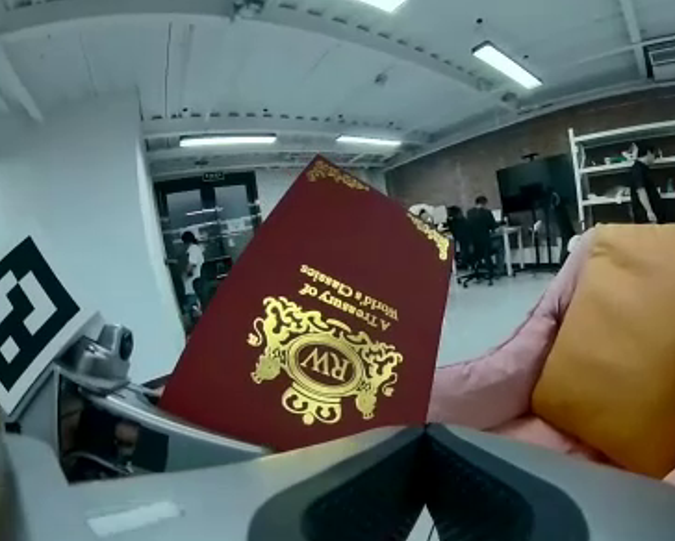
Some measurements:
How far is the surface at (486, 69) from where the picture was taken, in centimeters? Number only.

274.6

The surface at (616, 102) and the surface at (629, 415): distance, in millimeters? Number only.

4563

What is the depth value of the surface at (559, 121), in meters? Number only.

3.027

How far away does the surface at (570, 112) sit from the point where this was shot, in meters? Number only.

2.853

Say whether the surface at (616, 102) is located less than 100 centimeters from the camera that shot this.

No

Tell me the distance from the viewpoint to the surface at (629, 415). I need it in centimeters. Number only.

25.2

